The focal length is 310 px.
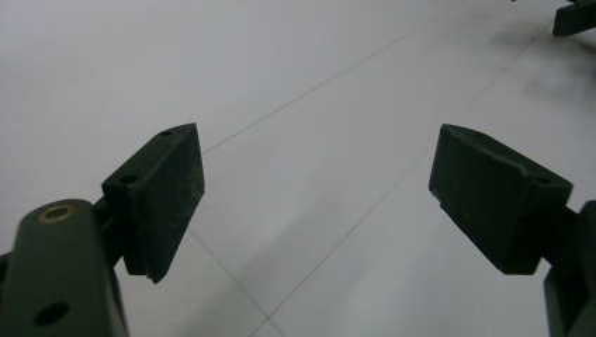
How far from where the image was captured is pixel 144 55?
0.757 ft

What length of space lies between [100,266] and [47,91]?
202 millimetres

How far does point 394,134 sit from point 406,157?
0.02m

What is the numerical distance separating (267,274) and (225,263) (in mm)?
20

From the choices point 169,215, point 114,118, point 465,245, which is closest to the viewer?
point 169,215

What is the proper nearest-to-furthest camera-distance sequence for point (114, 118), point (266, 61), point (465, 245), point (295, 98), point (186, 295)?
point (186, 295), point (465, 245), point (114, 118), point (295, 98), point (266, 61)

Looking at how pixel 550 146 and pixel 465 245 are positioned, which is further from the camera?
pixel 550 146

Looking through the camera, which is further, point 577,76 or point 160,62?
point 577,76

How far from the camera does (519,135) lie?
0.23 m

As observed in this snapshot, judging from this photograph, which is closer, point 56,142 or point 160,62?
point 56,142

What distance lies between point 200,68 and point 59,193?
0.13 meters

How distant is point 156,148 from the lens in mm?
85

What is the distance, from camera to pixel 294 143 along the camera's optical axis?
19.1 centimetres

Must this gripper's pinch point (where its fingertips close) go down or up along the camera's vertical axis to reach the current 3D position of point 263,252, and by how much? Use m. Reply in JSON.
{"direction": "down", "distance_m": 0.044}

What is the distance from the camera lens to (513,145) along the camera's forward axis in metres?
0.22

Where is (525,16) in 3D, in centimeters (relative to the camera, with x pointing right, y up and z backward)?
(28.1, 18.8, -37.3)

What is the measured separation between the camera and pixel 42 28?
0.779 feet

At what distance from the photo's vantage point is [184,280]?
0.430 ft

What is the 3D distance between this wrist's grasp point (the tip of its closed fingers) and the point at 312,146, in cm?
8.5

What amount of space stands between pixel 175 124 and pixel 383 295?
0.497 feet

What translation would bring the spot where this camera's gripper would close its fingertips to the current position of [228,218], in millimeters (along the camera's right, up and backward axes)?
(-39, -30, -45)

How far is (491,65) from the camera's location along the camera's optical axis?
0.29m

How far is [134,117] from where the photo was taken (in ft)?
0.62

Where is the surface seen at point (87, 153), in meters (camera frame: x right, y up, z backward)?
(-0.116, 0.008, -0.167)

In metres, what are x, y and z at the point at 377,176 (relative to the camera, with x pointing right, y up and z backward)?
(0.048, -0.005, -0.183)

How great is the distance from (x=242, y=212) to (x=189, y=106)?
8.9 centimetres

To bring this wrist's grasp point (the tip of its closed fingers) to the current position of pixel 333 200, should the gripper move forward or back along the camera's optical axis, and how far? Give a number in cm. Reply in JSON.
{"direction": "forward", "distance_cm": 6.1}
